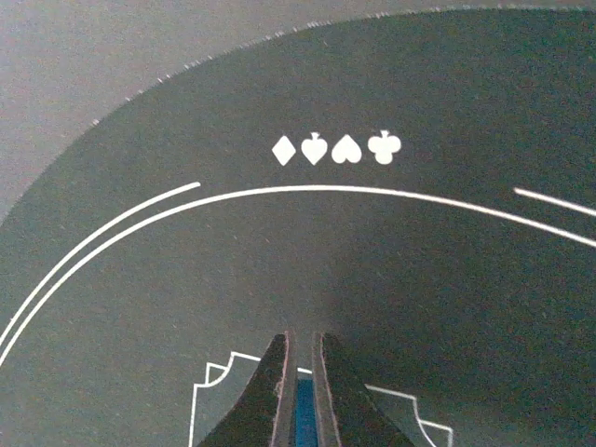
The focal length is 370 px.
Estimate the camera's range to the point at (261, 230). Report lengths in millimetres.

119 millimetres

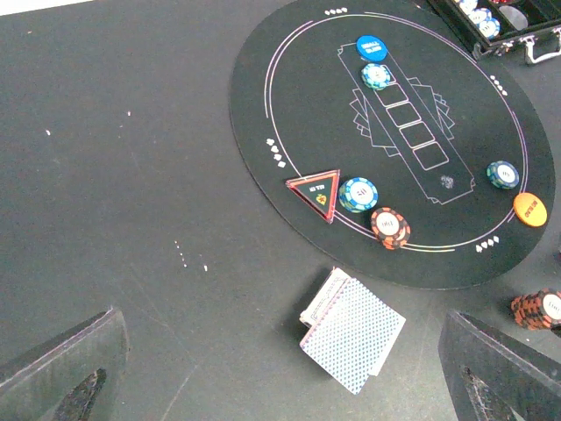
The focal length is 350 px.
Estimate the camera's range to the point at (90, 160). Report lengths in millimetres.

367 millimetres

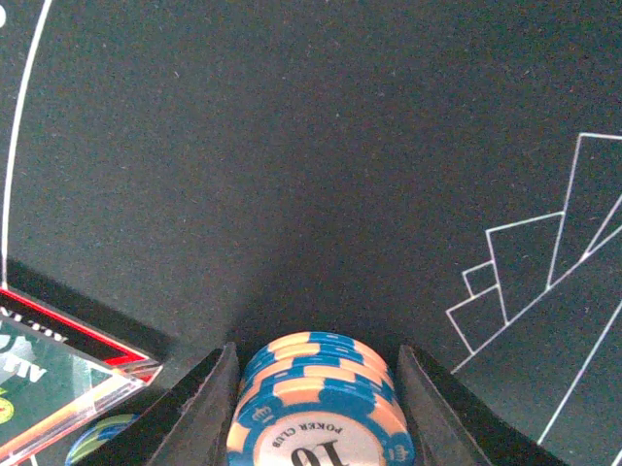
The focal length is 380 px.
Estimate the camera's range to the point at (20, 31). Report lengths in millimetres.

82 millimetres

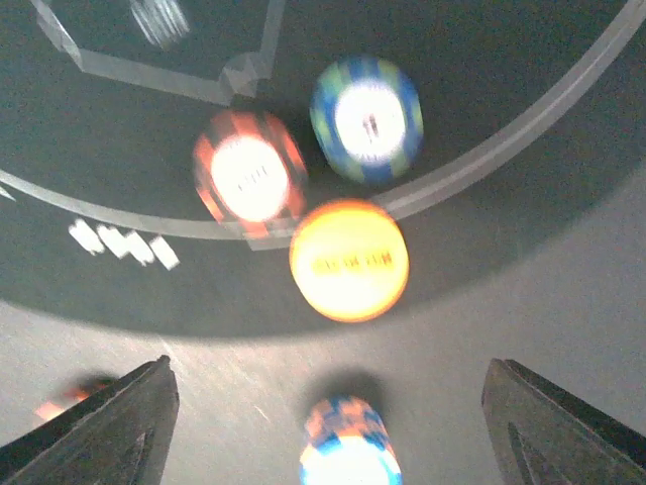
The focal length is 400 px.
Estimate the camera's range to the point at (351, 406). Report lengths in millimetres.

182 millimetres

